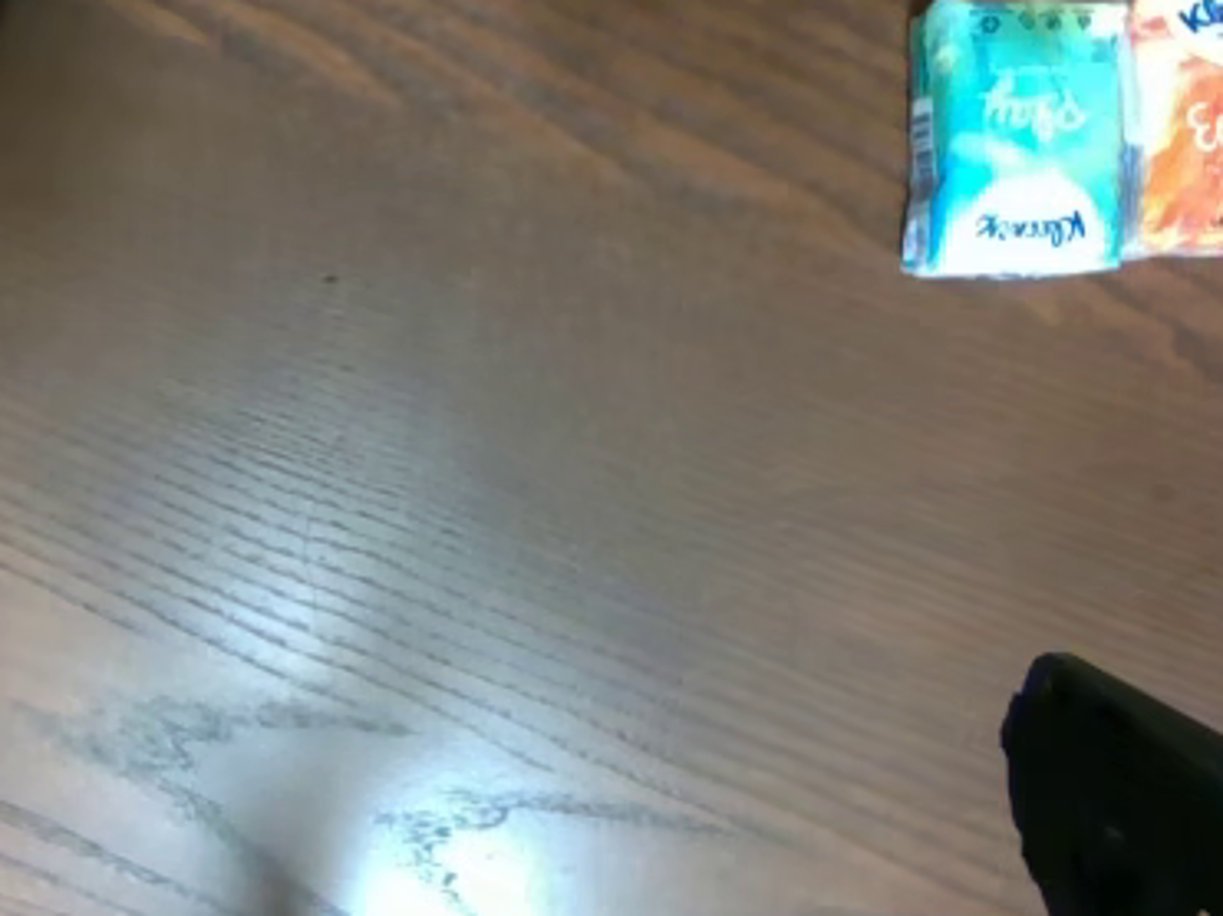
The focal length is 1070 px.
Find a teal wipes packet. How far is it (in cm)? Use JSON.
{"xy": [1016, 60], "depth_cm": 28.2}
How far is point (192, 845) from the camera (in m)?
0.344
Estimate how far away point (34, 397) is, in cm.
33.2
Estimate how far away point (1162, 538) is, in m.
0.323
